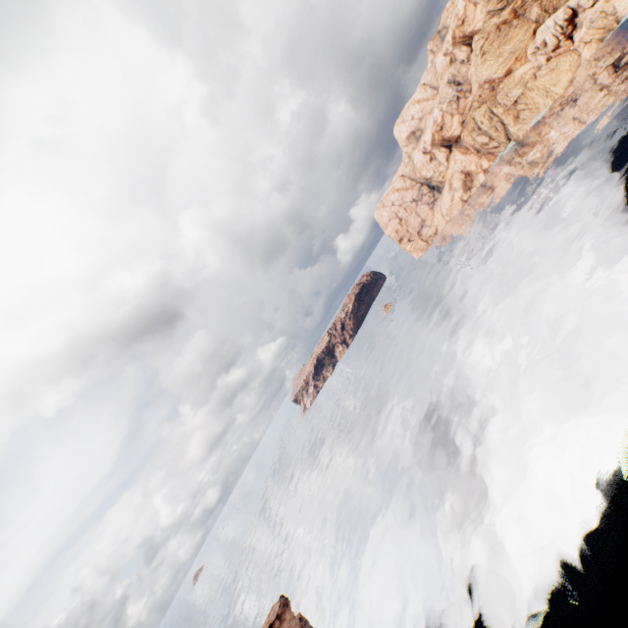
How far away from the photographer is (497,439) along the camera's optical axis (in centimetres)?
3866

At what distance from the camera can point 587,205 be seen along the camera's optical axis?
47719 millimetres

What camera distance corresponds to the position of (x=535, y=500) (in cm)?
3002

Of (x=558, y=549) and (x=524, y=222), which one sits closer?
(x=558, y=549)

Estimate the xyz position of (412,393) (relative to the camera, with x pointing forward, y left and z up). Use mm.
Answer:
(67938, -21337, -17303)

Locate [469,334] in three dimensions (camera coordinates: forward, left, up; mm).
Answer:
(59406, -29425, -3806)

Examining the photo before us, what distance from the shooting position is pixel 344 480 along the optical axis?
251 feet

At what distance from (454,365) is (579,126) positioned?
5664cm

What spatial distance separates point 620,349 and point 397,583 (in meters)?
38.1

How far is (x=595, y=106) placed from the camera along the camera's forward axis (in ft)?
207

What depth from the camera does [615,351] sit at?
1212 inches

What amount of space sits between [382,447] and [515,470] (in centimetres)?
3611

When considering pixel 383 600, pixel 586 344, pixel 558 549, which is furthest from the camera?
pixel 383 600

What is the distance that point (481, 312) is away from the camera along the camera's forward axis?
59.8 metres

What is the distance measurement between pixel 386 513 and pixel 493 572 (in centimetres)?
2418

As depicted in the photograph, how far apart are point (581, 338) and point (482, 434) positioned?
16.5m

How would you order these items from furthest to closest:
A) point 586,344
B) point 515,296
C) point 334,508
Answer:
point 334,508
point 515,296
point 586,344

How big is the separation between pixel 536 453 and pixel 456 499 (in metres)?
12.2

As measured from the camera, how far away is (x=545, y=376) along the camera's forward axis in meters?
37.2

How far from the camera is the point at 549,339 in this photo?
130ft

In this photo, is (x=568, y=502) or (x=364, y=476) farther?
(x=364, y=476)

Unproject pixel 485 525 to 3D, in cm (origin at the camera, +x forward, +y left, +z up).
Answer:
(3356, -1830, -2260)

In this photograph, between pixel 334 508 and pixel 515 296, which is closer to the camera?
pixel 515 296
